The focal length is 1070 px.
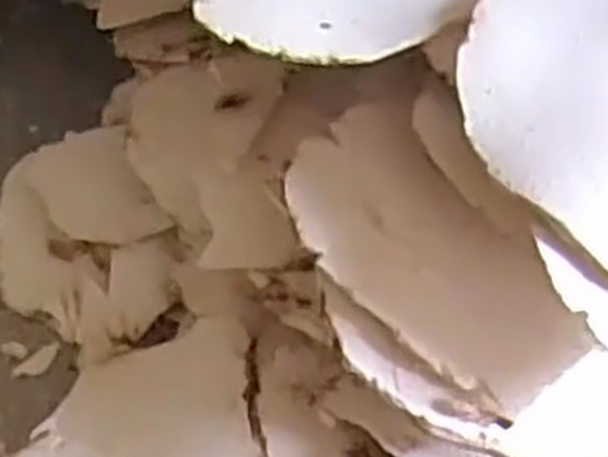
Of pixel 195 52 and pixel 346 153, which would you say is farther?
pixel 195 52

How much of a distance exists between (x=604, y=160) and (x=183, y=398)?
19.9 centimetres

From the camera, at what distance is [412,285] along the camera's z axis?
15.68 inches

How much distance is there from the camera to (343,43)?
41.8 centimetres

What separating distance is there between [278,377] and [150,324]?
7.6cm

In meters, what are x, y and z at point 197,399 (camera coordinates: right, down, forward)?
(-0.045, 0.073, 0.457)

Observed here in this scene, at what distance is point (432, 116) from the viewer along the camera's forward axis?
42.1 cm

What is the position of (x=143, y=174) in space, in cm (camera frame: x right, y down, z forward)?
(-7.6, -2.6, 50.6)

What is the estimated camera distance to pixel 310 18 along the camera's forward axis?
1.395ft

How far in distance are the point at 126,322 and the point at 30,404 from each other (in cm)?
5.7

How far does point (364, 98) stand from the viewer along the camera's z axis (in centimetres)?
46.4

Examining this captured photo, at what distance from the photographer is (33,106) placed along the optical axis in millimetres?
617

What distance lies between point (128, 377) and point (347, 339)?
0.126m

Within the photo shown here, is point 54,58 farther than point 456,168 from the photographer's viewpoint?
Yes

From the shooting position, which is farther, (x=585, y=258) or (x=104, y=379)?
(x=104, y=379)

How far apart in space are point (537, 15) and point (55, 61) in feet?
1.044

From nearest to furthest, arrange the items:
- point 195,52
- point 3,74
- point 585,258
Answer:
point 585,258 < point 195,52 < point 3,74

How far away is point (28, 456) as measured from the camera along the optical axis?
43.8cm

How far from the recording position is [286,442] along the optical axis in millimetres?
448

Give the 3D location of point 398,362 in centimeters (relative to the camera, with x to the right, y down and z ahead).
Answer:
(3.4, 4.8, 38.6)

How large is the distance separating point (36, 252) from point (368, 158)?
0.187 metres

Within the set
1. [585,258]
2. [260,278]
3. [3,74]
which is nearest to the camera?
[585,258]

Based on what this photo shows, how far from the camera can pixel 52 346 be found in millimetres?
503
